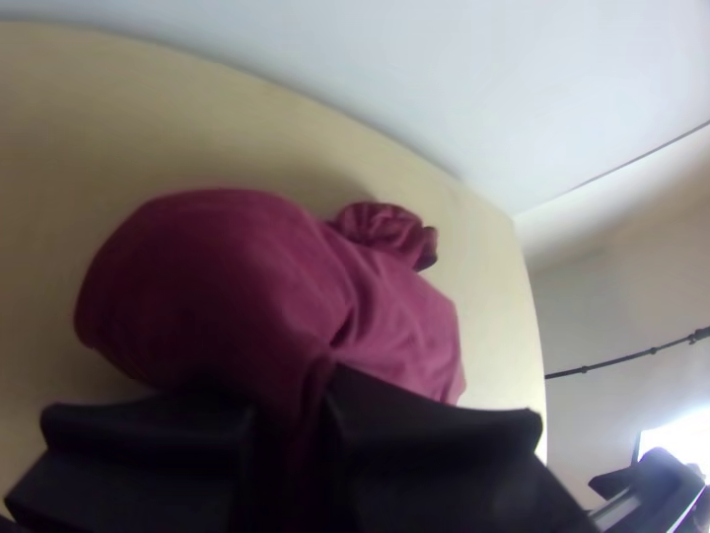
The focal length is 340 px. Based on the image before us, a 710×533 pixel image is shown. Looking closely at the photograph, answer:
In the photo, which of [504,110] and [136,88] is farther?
[504,110]

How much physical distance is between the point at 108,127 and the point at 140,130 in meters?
0.024

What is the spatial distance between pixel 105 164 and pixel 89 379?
136 mm

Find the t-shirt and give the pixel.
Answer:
(236, 267)

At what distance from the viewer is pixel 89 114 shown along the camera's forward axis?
0.543ft

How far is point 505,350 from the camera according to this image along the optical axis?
0.491 m

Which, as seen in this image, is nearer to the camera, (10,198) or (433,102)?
(10,198)

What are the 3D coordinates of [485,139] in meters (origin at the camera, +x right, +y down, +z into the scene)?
(0.268, -0.247, 0.610)

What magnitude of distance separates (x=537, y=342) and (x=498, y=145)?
1.346ft

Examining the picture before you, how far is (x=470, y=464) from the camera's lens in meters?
0.043

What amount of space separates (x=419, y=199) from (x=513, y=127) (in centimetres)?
33.4

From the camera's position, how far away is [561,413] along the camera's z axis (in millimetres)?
1464

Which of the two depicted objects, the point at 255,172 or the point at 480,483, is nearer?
the point at 480,483

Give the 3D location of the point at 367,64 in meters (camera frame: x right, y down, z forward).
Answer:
(0.028, -0.271, 0.404)

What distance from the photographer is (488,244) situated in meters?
0.555

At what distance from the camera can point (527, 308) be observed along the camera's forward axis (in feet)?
2.061

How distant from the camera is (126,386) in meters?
0.144

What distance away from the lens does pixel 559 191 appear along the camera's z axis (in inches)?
34.44
